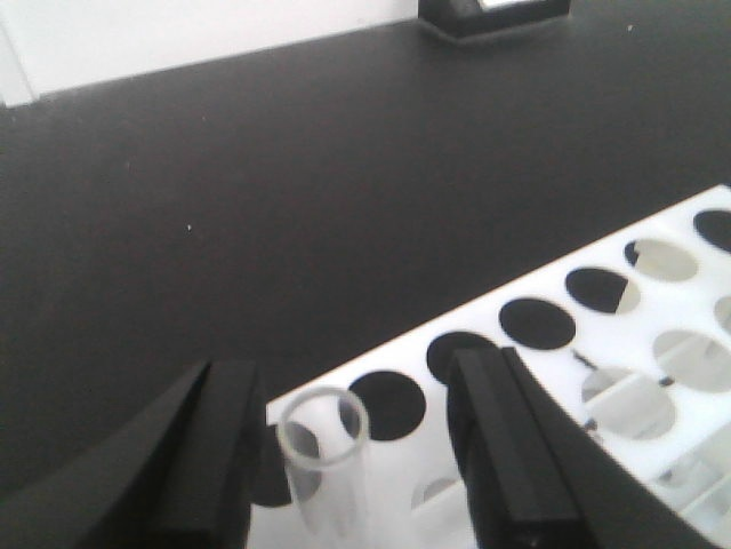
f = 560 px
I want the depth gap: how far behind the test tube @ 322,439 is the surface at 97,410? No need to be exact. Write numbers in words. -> Seventeen centimetres
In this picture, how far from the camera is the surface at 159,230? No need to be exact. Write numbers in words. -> Thirty-eight centimetres
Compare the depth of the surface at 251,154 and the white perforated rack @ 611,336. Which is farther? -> The surface at 251,154
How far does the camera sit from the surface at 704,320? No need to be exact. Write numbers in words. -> Eighteen centimetres
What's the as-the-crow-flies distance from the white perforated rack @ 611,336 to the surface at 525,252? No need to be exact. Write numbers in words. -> Eighteen centimetres
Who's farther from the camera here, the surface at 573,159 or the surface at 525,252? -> The surface at 573,159
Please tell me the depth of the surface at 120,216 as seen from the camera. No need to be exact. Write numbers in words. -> Thirty-nine centimetres
